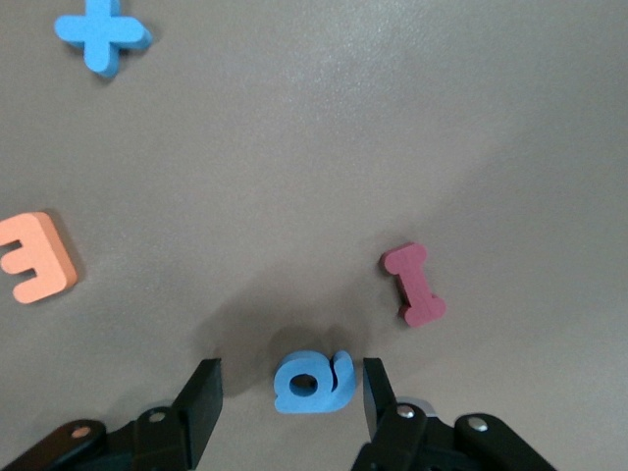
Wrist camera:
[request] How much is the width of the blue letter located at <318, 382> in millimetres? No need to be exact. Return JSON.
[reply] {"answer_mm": 33}
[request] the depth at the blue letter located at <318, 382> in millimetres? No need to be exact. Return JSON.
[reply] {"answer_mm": 150}
